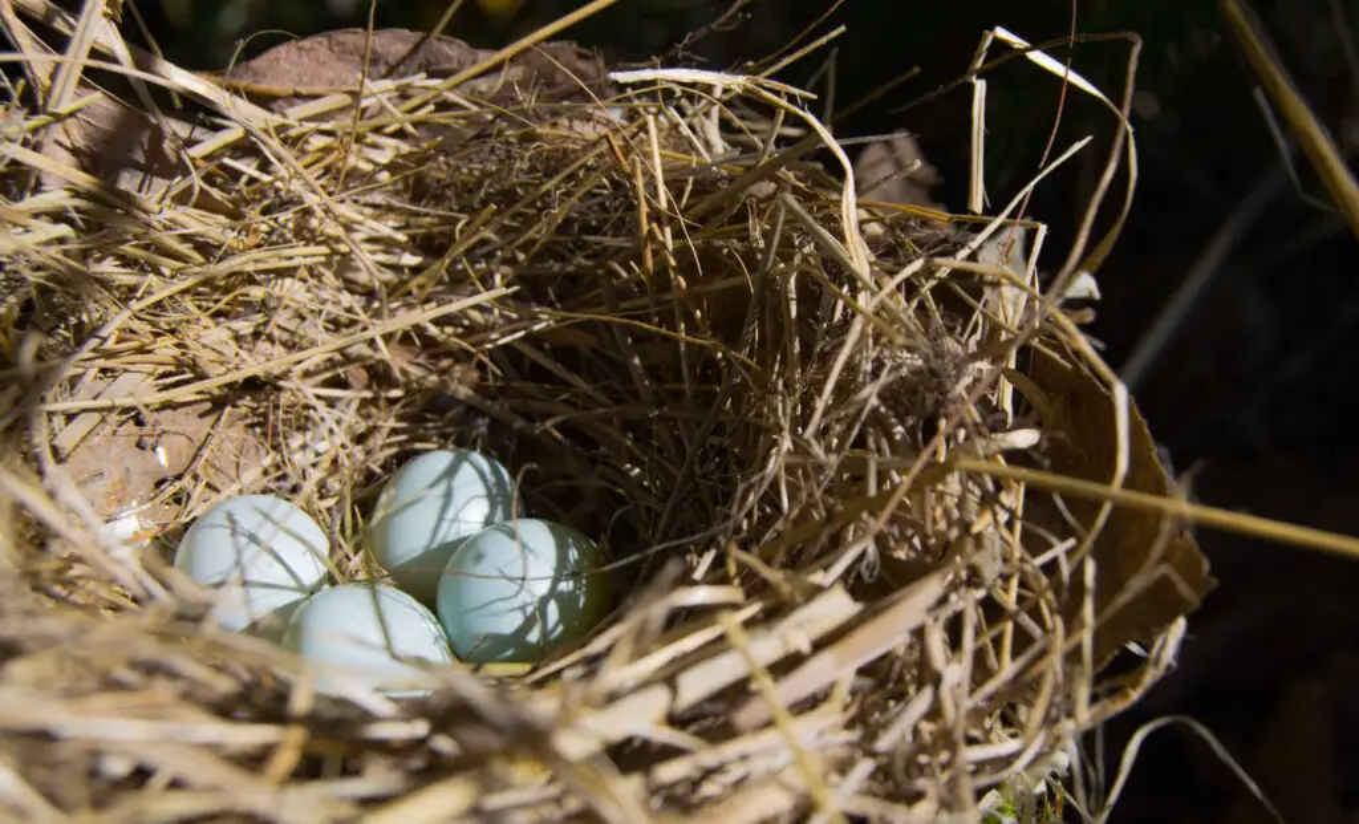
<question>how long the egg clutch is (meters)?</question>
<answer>0.051</answer>
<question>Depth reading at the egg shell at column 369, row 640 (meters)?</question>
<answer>0.144</answer>
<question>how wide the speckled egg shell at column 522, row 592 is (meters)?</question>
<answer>0.017</answer>
